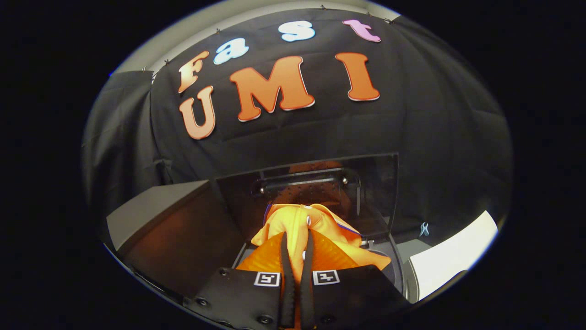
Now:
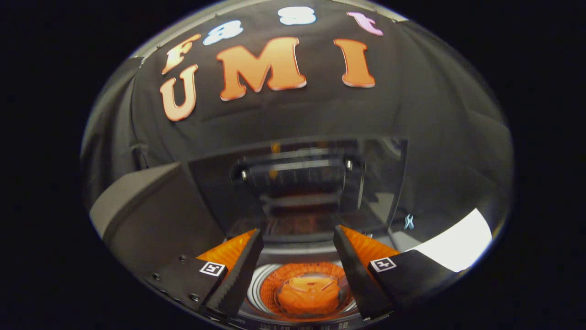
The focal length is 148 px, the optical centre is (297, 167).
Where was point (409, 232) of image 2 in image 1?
[424, 238]
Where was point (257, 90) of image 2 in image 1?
[271, 111]
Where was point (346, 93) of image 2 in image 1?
[352, 108]
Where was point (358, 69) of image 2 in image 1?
[362, 83]
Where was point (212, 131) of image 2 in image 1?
[233, 149]
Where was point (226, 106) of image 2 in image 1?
[244, 126]
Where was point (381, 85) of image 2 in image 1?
[385, 97]
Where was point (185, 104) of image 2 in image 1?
[205, 124]
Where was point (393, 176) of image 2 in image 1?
[387, 189]
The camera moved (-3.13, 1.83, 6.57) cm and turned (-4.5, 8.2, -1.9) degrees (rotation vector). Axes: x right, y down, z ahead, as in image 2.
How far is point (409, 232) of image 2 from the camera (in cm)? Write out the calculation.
Same point in image 1: (424, 238)
Lens distortion: too large to triangulate
Depth ≈ 85.8 cm
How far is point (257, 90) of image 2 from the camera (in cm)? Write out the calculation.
Same point in image 1: (271, 111)
Lens distortion: too large to triangulate
Depth ≈ 52.1 cm
